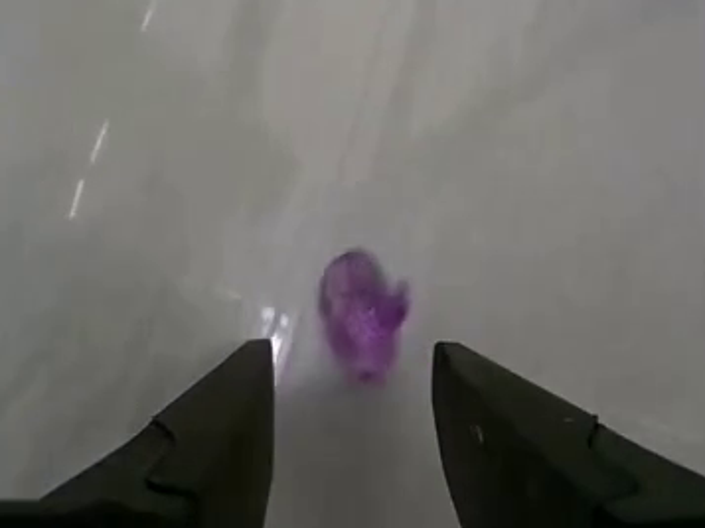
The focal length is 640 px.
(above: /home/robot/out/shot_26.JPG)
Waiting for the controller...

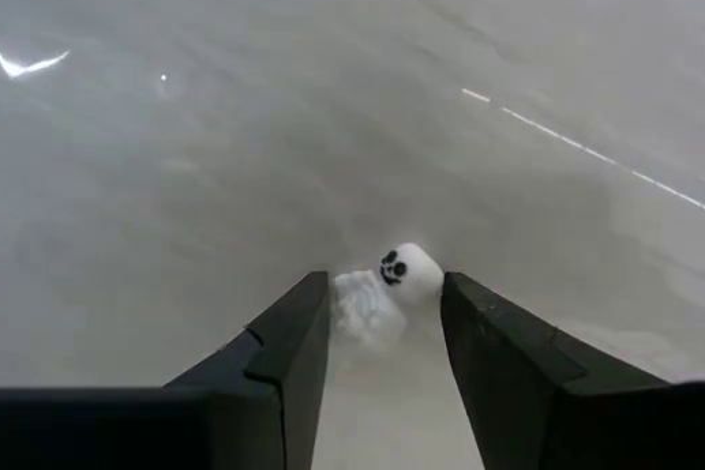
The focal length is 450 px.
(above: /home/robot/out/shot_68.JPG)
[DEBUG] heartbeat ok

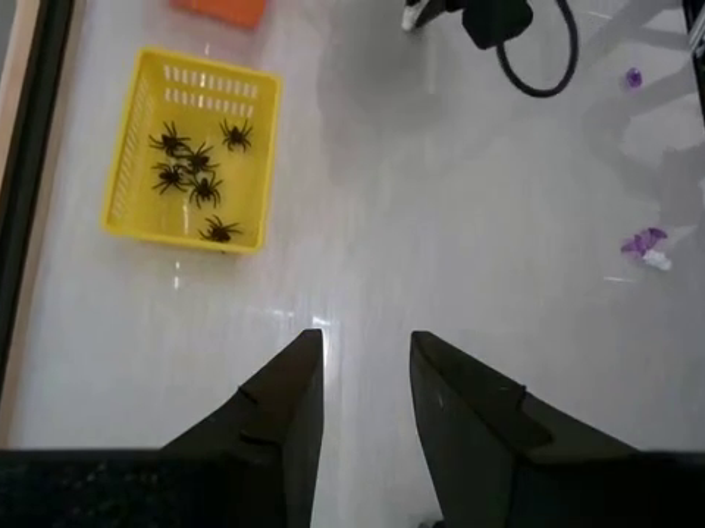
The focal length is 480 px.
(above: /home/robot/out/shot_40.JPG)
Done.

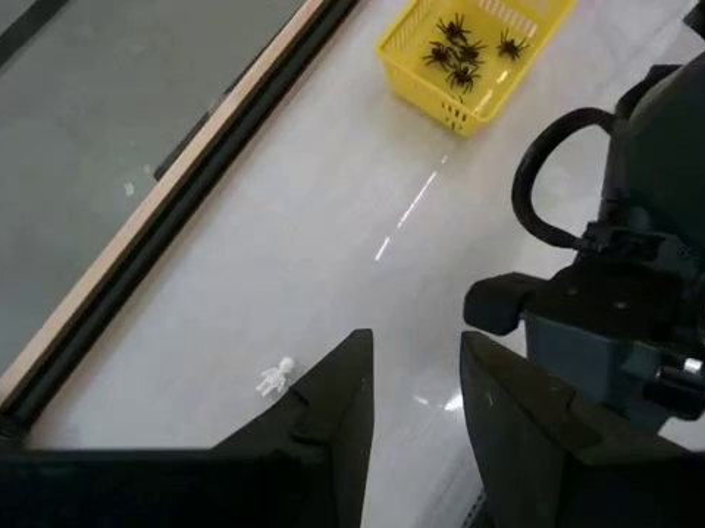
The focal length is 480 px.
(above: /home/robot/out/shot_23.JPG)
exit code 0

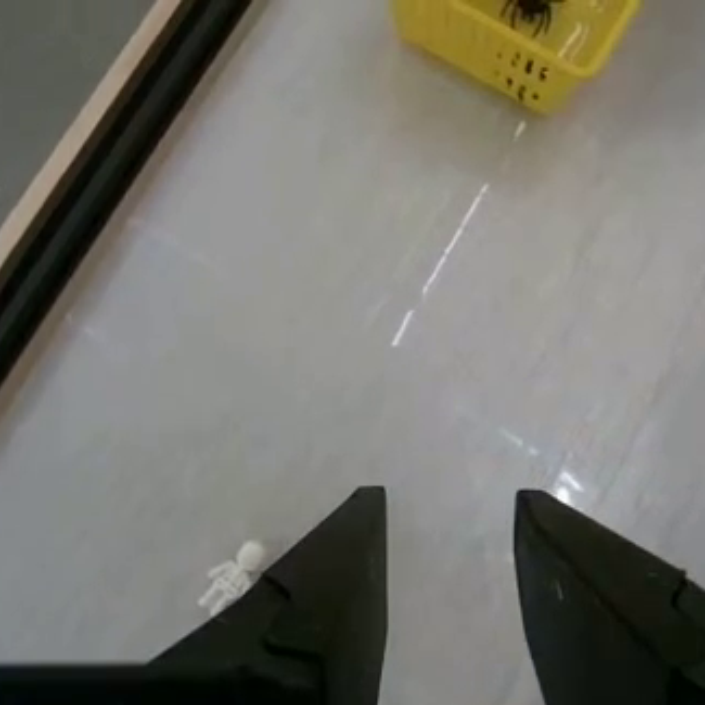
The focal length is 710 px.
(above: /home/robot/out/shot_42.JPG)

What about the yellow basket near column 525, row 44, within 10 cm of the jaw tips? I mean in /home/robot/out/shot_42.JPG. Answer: No
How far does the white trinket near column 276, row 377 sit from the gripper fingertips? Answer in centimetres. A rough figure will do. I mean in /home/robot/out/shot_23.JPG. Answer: 28
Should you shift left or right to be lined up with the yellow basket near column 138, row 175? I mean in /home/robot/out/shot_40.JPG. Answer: left
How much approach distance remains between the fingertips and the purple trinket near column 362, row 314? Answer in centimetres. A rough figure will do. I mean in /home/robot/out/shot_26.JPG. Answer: 2
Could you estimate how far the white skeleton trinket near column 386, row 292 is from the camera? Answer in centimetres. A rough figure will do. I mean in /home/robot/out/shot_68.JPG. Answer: 11
